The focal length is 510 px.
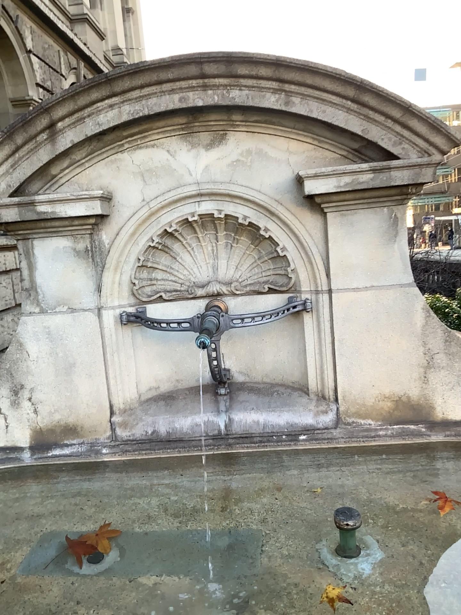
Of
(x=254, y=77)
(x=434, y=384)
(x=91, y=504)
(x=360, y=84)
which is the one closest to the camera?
(x=254, y=77)

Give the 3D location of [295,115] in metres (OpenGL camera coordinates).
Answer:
(0.24, 0.66, -1.83)

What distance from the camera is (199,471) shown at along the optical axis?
6.93ft

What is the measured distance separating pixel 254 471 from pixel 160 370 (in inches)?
22.1

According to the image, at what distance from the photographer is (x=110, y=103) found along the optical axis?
180cm

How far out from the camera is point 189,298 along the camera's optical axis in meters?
2.13

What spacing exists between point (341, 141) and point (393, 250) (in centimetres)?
44

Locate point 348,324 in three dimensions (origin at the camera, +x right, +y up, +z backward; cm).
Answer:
(46, -9, -197)

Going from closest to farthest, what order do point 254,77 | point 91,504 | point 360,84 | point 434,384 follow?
1. point 254,77
2. point 360,84
3. point 434,384
4. point 91,504

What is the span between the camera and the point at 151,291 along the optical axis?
82.7 inches

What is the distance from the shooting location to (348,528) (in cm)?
148

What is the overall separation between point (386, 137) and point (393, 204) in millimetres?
247

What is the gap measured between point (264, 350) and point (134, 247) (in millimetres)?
675

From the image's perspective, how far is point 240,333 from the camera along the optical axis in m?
2.14

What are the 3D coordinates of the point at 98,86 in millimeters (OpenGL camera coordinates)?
(-460, 751, -1791)

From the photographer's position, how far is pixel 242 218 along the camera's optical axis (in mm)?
1987

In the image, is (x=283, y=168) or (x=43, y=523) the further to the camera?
(x=43, y=523)

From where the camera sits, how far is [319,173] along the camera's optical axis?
1859 mm

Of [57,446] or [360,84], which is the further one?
[57,446]

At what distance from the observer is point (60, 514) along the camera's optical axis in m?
2.12

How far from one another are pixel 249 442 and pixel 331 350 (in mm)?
496

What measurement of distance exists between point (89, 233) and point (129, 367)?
22.3 inches

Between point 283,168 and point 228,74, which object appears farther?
point 283,168
